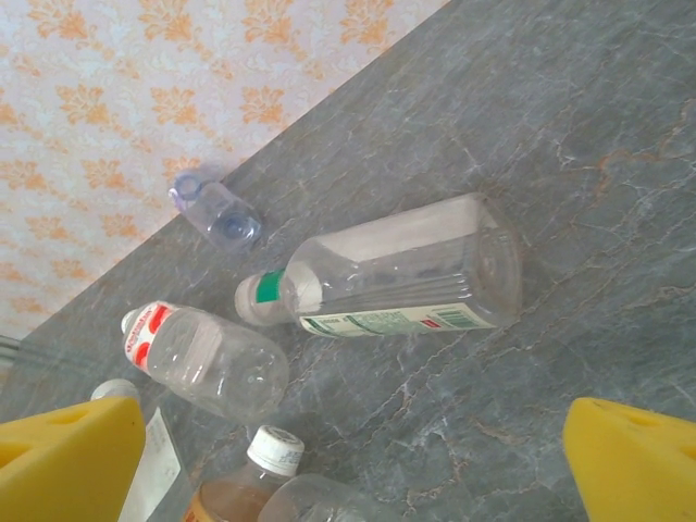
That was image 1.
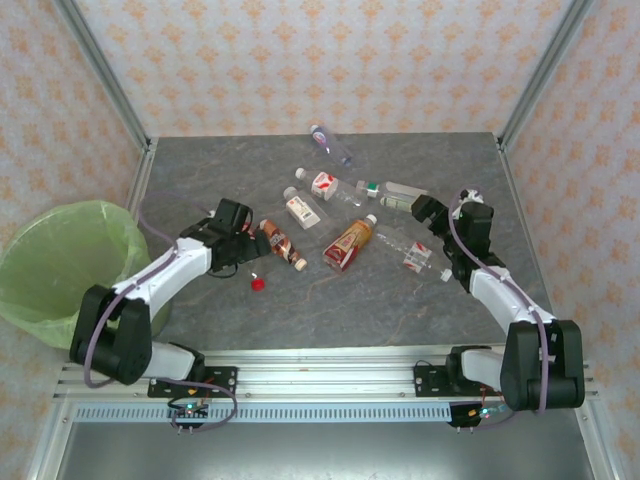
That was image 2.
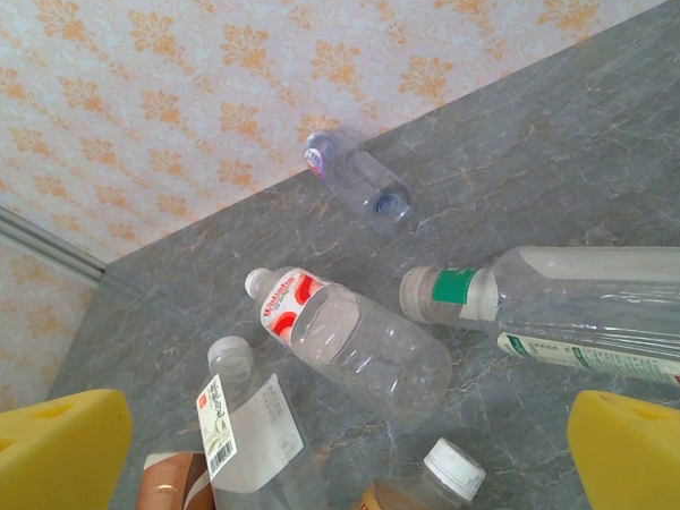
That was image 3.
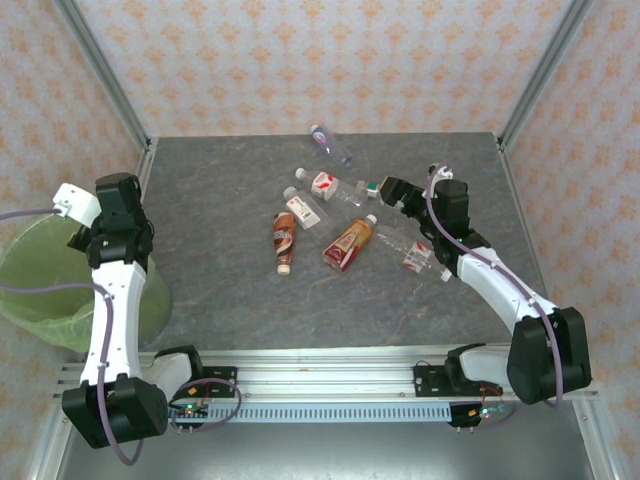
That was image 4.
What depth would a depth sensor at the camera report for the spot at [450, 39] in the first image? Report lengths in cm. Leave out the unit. 37.8
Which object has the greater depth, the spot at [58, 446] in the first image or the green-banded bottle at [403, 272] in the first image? green-banded bottle at [403, 272] in the first image
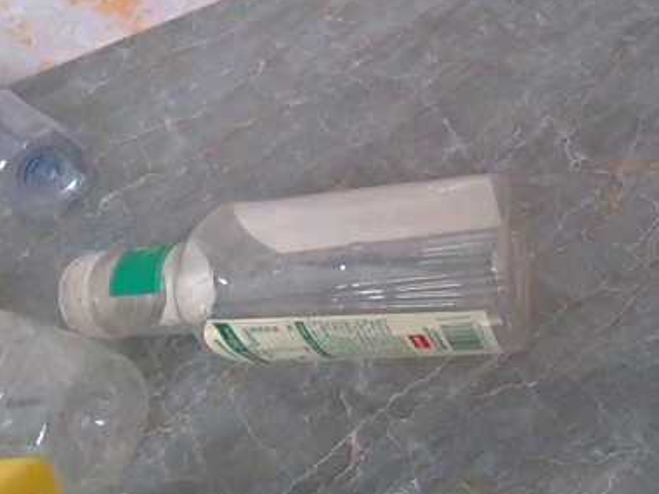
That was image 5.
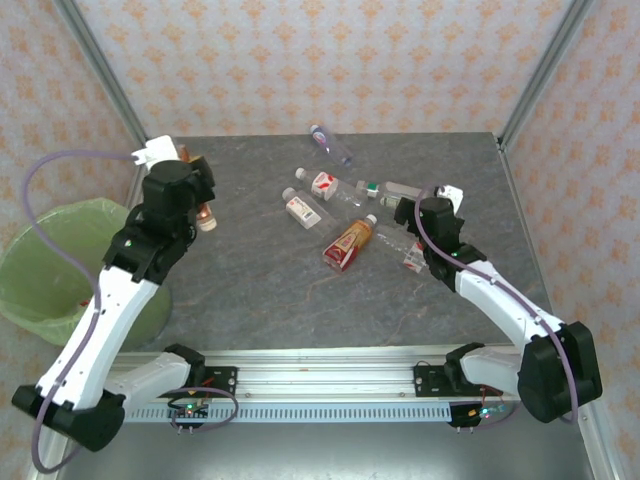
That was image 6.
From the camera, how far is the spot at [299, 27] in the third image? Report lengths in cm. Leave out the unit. 42.5
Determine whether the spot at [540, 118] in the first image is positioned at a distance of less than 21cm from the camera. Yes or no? no
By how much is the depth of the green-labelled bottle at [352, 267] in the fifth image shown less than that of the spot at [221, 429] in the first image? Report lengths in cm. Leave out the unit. 8.8
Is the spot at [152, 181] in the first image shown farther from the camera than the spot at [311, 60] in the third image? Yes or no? yes
